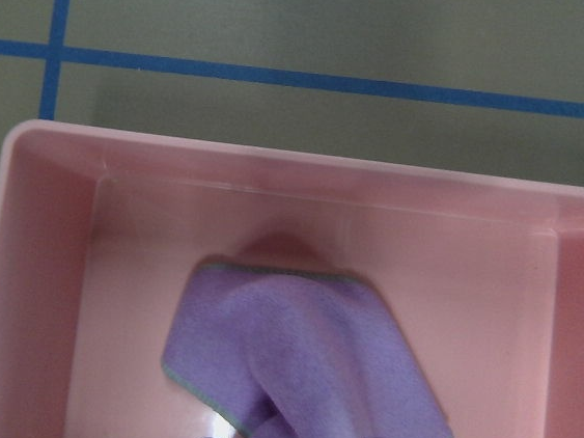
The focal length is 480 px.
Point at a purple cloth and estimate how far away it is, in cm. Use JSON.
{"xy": [304, 349], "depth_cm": 24.4}
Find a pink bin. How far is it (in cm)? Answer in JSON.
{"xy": [45, 297], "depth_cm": 25.9}
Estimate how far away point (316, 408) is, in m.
0.23
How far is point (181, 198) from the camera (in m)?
0.31
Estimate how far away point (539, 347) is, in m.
0.31
